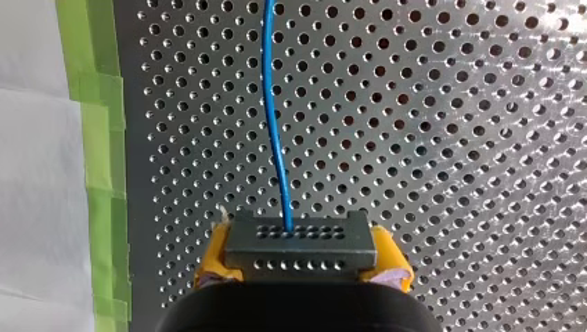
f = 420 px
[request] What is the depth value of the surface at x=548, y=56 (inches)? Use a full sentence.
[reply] The surface at x=548, y=56 has a depth from the camera of 12 in.
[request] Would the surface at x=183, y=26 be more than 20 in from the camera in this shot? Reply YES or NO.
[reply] NO
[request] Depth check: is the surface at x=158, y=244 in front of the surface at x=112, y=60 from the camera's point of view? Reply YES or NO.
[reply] NO
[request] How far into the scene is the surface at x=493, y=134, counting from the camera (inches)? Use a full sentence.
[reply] The surface at x=493, y=134 has a depth from the camera of 13 in.
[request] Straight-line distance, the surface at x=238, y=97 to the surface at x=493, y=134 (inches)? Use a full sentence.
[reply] As the crow flies, the surface at x=238, y=97 to the surface at x=493, y=134 is 8 in.
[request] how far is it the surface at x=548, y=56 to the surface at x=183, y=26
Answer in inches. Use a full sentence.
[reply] The distance from the surface at x=548, y=56 to the surface at x=183, y=26 is 11 in.
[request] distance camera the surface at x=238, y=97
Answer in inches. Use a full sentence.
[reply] In this image, the depth of the surface at x=238, y=97 is roughly 14 in.
